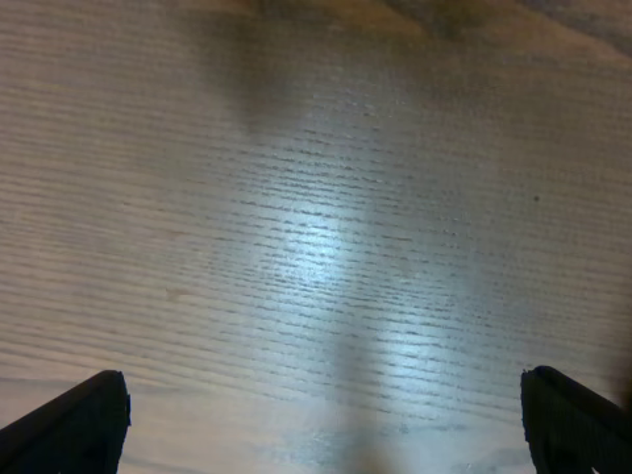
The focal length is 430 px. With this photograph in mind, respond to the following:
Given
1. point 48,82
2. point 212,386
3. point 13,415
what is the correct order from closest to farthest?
point 48,82 < point 212,386 < point 13,415

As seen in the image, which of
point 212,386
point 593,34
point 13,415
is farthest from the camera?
point 13,415

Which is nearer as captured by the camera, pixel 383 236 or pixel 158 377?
pixel 383 236

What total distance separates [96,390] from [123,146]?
119mm

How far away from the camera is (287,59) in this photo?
15.8 cm

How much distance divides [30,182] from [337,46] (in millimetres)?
142

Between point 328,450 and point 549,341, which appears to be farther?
point 328,450

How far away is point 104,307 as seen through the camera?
211 mm

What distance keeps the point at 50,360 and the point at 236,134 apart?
0.161 metres

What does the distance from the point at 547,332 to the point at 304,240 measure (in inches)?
4.76

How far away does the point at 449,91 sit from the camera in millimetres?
156

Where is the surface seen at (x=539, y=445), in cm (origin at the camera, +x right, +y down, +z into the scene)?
(4.7, 4.4, 8.8)

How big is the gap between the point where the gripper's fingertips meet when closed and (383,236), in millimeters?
97

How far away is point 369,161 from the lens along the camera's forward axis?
17.0cm

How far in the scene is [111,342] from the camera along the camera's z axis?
0.723 ft

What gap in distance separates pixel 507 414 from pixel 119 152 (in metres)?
0.223

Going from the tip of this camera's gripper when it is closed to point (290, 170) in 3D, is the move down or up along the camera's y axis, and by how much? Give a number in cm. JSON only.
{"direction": "up", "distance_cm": 6.1}

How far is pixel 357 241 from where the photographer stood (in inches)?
7.26

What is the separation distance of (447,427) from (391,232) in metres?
0.118

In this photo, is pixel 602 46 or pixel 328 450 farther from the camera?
pixel 328 450

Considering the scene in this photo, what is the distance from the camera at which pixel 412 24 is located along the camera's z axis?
14.9 centimetres

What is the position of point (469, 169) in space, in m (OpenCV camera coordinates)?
(0.061, -0.027, 0.167)

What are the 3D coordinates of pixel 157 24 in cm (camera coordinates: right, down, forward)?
(-5.7, -7.7, 15.7)

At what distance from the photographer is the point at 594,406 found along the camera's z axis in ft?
0.232

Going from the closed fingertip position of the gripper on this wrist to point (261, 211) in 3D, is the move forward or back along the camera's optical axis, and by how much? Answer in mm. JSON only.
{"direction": "forward", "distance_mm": 88}

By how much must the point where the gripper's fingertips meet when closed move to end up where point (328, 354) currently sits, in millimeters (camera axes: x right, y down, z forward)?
(3, 24, 116)

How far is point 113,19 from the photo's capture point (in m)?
0.158
